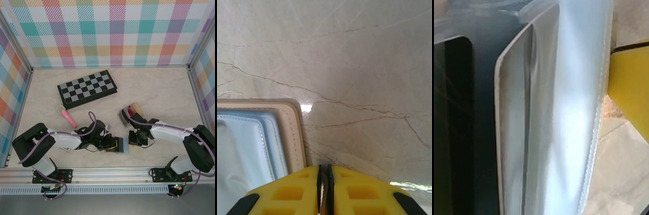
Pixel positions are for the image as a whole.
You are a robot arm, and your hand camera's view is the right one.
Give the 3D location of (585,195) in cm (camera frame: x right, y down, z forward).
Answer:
(1.8, 3.6, 16.5)

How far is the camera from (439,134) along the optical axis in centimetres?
9.0

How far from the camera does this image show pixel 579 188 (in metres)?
0.156

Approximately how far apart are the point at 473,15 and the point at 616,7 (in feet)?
0.251

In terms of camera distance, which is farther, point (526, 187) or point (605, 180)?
point (605, 180)

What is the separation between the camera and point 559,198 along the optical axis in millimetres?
147

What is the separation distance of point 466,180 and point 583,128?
2.14 inches

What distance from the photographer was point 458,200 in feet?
0.335

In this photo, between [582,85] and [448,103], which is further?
[582,85]

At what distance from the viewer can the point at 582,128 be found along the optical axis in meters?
0.142

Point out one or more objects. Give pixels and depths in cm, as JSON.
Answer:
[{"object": "thin pale leaf", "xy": [514, 125], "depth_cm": 10.7}]

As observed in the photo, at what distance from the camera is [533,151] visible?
12.3cm

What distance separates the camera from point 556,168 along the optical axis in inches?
5.44

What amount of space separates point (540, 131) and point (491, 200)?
0.087ft

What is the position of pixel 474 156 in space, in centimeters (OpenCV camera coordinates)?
(-1.8, 1.3, 10.2)

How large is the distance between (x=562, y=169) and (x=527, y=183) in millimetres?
21

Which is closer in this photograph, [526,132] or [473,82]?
[473,82]

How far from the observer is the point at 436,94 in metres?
0.086
